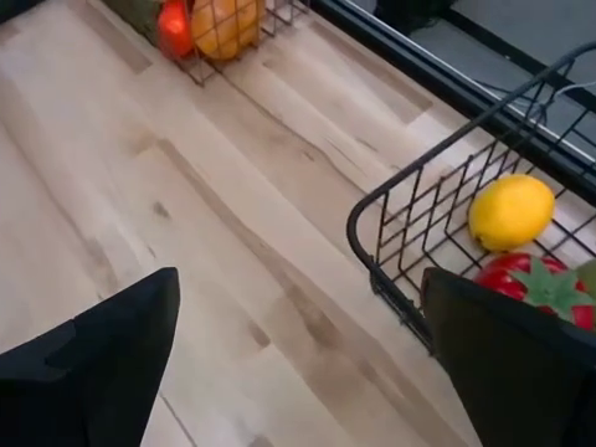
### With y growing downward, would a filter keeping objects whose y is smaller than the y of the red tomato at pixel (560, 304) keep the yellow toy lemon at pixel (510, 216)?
Yes

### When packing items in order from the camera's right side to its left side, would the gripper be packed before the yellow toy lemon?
No

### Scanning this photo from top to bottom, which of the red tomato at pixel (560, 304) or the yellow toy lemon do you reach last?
The red tomato

